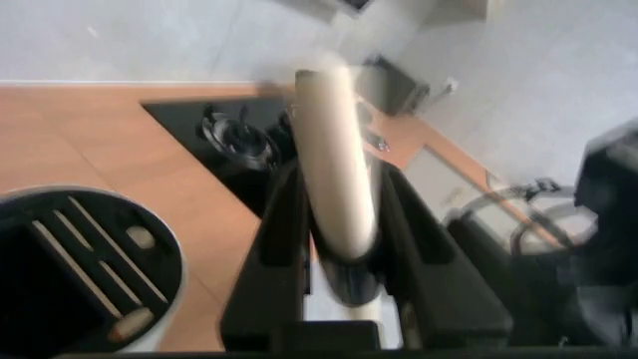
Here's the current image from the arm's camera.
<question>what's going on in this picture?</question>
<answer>a blurry, tilted view from a gripper shows a pale, long object between its dark fingers, with a wooden-looking counter and a black cooktop behind it.</answer>
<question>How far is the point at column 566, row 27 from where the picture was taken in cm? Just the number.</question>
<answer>189</answer>
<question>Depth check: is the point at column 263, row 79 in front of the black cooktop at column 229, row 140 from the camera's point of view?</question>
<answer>Nope.</answer>
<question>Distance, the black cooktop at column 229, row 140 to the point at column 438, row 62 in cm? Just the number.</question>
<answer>190</answer>
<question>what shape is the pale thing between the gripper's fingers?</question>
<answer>it's long and roughly cylindrical, like a thick stick.</answer>
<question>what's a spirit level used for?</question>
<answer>it's used to check whether a surface is perfectly horizontal or vertical.</answer>
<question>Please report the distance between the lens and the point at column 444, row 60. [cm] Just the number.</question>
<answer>221</answer>
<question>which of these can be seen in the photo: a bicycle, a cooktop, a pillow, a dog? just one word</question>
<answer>cooktop</answer>
